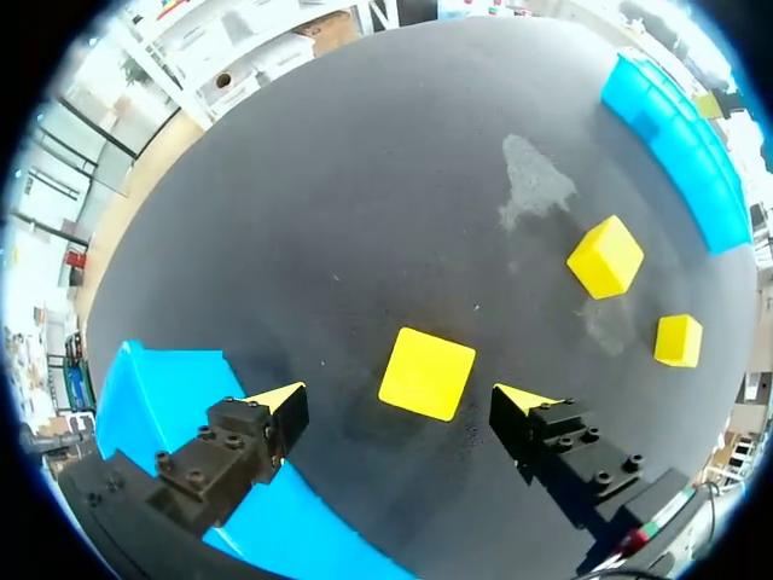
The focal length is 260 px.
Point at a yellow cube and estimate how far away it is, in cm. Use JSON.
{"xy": [428, 369], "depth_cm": 9.0}
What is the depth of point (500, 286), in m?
0.12
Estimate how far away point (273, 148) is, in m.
0.15
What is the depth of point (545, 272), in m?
0.12
